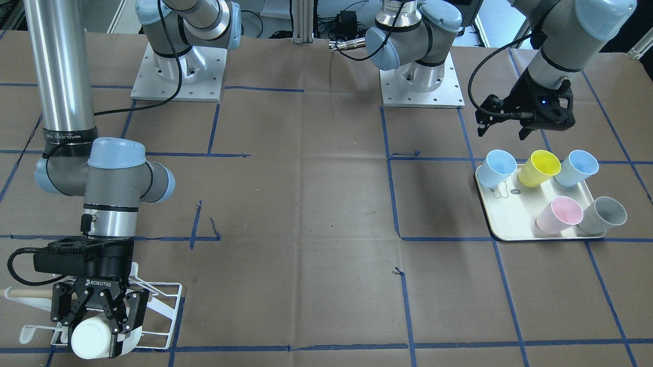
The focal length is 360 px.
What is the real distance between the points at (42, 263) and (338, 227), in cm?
57.1
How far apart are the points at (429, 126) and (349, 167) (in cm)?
28.8
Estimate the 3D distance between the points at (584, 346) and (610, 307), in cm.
11.9
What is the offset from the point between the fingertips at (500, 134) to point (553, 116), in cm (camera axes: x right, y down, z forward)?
0.2, -0.5, -18.0
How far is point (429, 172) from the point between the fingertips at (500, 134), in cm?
23.0
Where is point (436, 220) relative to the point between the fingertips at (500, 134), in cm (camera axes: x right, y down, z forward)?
-9.9, 19.9, 12.6
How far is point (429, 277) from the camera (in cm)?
82.6
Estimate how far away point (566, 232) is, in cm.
89.0
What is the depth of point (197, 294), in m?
0.777
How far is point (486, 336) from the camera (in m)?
0.764
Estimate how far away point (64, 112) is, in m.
0.595
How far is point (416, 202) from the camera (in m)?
0.918
